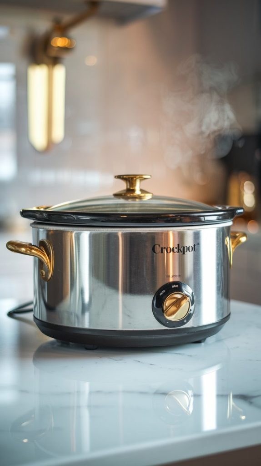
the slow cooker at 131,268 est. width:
0.37 m.
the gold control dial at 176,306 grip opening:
0.05 m.
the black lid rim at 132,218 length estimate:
0.36 m.
